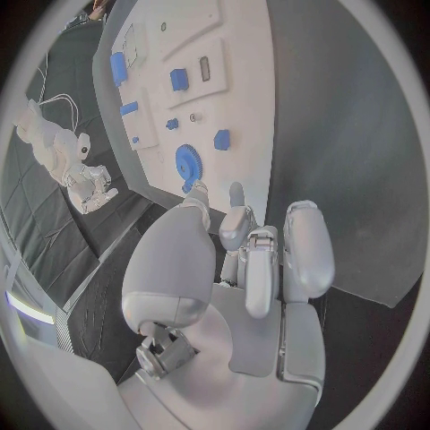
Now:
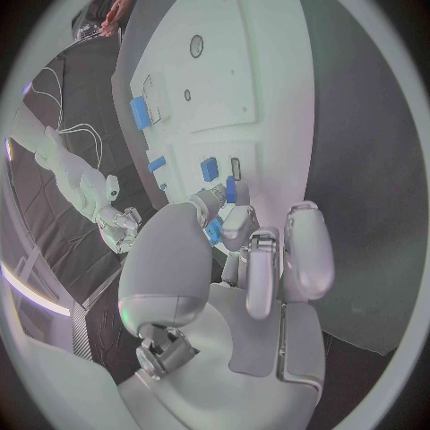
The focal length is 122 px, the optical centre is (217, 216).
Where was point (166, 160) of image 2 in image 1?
[139, 105]
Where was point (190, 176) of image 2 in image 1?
[162, 113]
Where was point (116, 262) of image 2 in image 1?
[94, 258]
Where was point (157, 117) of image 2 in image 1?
[133, 58]
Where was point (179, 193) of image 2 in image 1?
[152, 140]
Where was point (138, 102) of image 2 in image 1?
[117, 57]
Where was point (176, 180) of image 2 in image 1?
[149, 125]
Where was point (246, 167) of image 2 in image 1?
[214, 62]
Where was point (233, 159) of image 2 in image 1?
[202, 61]
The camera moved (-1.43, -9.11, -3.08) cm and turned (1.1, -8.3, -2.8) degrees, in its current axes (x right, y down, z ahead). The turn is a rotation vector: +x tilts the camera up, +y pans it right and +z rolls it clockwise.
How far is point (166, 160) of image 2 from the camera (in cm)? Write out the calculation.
Match in image 1: (139, 105)
Lens distortion: too large to triangulate
Estimated depth ≈ 24.4 cm
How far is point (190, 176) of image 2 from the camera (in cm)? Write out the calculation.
Match in image 1: (162, 113)
Lens distortion: too large to triangulate
Estimated depth ≈ 22.8 cm
